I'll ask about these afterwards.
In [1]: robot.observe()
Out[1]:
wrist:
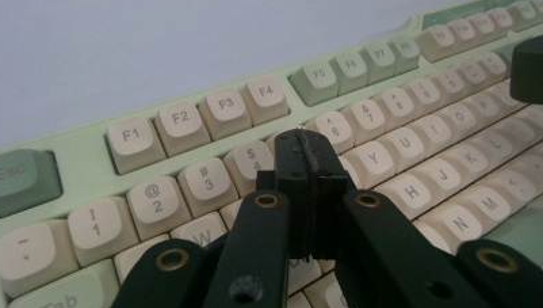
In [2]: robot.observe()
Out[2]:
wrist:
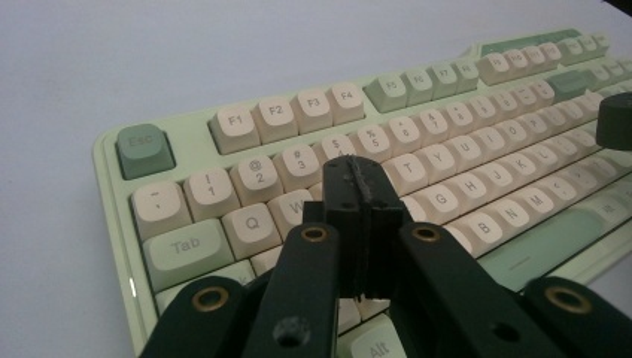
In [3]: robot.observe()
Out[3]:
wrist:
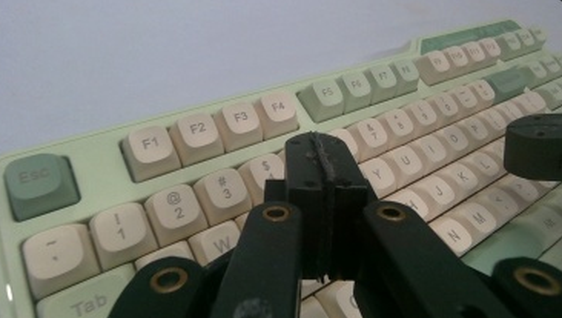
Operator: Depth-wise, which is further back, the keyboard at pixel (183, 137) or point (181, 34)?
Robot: Point (181, 34)
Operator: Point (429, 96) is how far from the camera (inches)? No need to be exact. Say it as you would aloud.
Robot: Eight inches
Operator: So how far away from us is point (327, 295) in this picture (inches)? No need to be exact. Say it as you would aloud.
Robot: Five inches
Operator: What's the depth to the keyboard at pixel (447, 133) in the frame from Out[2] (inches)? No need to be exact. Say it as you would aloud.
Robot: Seven inches
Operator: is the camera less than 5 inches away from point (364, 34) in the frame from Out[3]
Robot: No
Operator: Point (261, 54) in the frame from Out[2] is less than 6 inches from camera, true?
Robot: No
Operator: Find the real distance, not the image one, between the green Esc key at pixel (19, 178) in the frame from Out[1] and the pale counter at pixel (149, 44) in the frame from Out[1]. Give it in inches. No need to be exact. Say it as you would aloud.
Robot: Five inches
